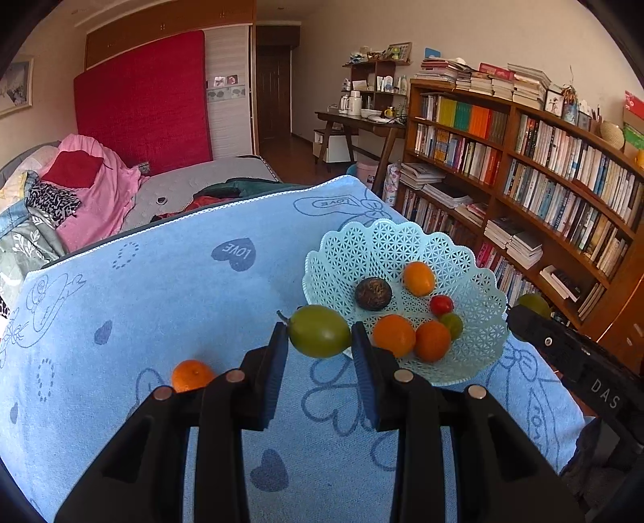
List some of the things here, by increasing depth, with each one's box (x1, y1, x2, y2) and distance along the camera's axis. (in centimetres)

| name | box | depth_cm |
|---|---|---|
| orange fruit | [171, 360, 216, 392] | 17.0 |
| orange fruit | [415, 320, 452, 363] | 19.3 |
| orange fruit | [372, 314, 416, 358] | 20.3 |
| red tomato | [429, 295, 454, 318] | 24.4 |
| dark brown round fruit | [354, 277, 392, 311] | 24.7 |
| orange fruit | [403, 261, 436, 297] | 26.4 |
| light blue plastic basket | [303, 219, 508, 386] | 29.3 |
| wooden desk | [316, 110, 406, 197] | 149.1 |
| white thermos | [348, 91, 362, 116] | 185.7 |

